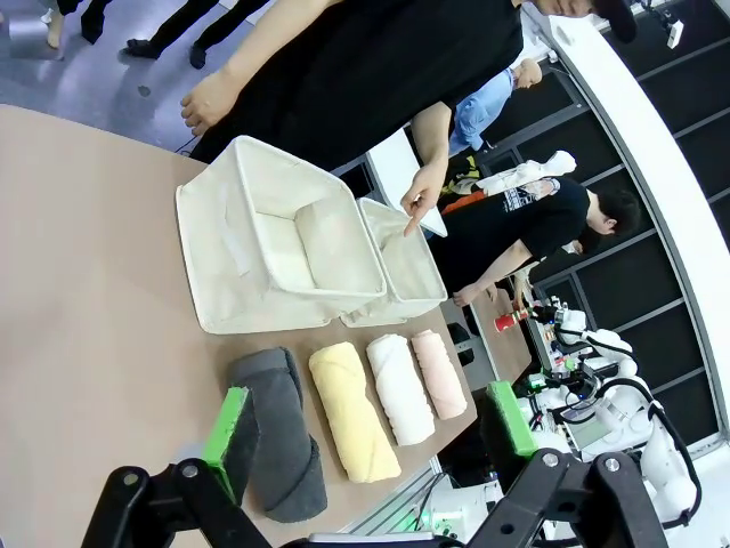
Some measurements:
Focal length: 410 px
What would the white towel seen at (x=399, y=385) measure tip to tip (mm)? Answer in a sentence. Tip to tip, the white towel seen at (x=399, y=385) measures about 210mm.
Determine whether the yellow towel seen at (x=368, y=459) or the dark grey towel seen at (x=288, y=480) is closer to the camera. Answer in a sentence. Weighing the yellow towel seen at (x=368, y=459) against the dark grey towel seen at (x=288, y=480) for camera distance, the nearer is the dark grey towel.
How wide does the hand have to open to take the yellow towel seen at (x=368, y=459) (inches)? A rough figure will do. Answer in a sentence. The span of the yellow towel seen at (x=368, y=459) from edge to edge is 3in.
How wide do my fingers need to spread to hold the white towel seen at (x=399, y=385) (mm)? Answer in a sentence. A gripper closing on the white towel seen at (x=399, y=385) needs an opening of about 81mm.
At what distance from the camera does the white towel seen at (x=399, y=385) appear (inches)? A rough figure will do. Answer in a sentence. The depth of the white towel seen at (x=399, y=385) is 29in.
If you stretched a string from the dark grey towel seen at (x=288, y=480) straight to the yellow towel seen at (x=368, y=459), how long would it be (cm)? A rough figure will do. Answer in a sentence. The distance of the dark grey towel seen at (x=288, y=480) from the yellow towel seen at (x=368, y=459) is about 18cm.
